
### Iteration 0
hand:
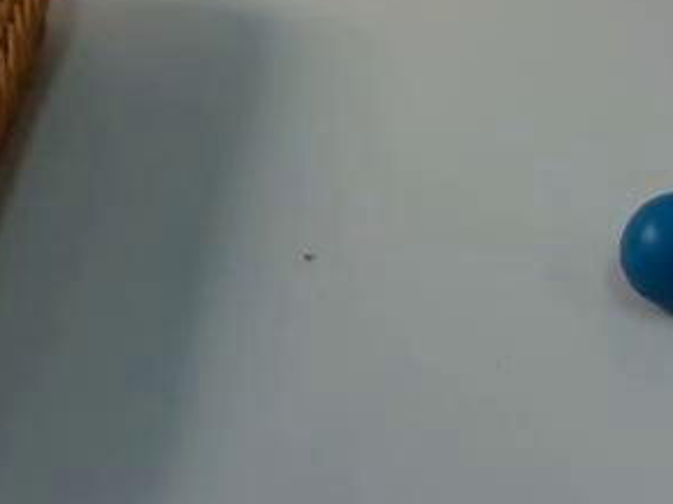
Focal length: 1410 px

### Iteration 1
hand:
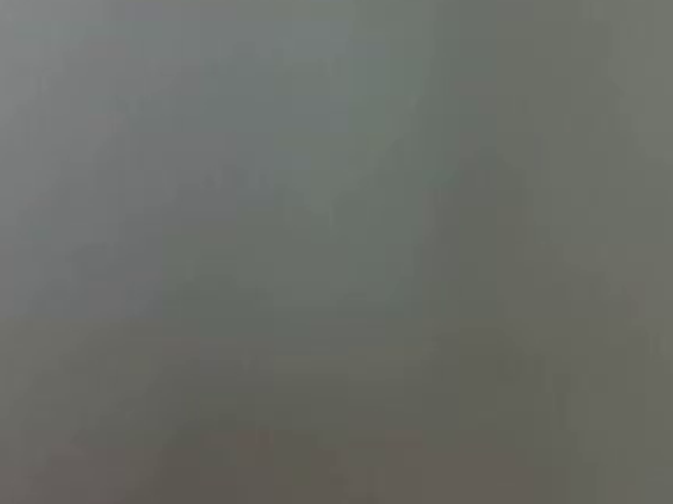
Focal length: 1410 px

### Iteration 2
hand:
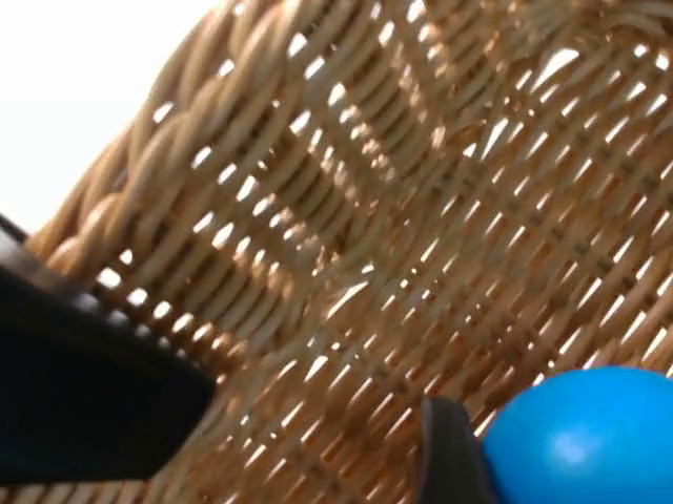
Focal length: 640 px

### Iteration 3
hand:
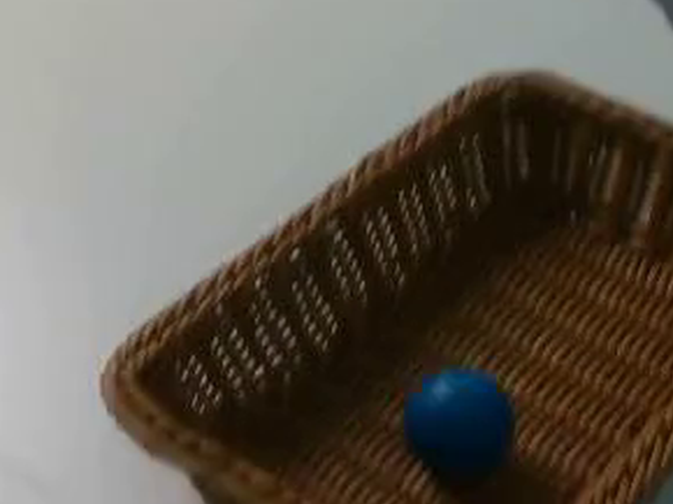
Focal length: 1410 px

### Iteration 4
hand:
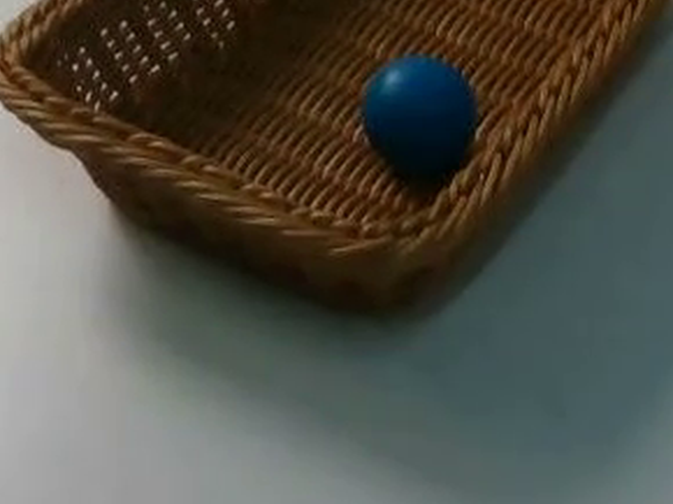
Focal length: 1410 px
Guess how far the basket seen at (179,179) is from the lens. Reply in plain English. The camera's distance to the basket seen at (179,179) comes out to 49.0 centimeters.
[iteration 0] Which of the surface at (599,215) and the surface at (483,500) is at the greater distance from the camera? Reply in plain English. Of the surface at (599,215) and the surface at (483,500), the more distant from the viewpoint is the surface at (599,215).
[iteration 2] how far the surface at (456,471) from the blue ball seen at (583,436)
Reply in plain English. A straight line from the surface at (456,471) to the blue ball seen at (583,436) would be 2.3 centimeters long.
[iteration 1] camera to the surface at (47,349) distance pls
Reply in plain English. From the lens, the surface at (47,349) is about 13.5 centimeters away.
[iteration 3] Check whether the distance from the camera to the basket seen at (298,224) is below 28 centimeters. no
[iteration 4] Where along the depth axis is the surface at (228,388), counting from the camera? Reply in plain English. Along the camera's viewing axis, the surface at (228,388) is 49.2 centimeters out.
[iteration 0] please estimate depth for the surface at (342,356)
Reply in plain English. The estimated depth of the surface at (342,356) from the camera is 49.9 centimeters.
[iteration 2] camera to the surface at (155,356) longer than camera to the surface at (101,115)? no
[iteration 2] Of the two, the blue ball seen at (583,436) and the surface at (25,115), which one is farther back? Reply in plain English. Between the blue ball seen at (583,436) and the surface at (25,115), the one lying at greater depth is the surface at (25,115).
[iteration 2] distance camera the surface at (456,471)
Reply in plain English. The camera's distance to the surface at (456,471) comes out to 9.0 centimeters.
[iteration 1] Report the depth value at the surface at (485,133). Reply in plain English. From the lens, the surface at (485,133) is about 13.0 centimeters away.
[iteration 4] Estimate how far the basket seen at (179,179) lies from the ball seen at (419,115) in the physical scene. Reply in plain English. The 3D distance between the ball seen at (419,115) and the basket seen at (179,179) comes to 10.2 centimeters.
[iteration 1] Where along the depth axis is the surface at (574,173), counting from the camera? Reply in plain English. From the lens, the surface at (574,173) is about 12.9 centimeters away.
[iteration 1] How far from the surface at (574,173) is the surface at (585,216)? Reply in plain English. The direct distance between the surface at (585,216) and the surface at (574,173) works out to 0.4 centimeters.
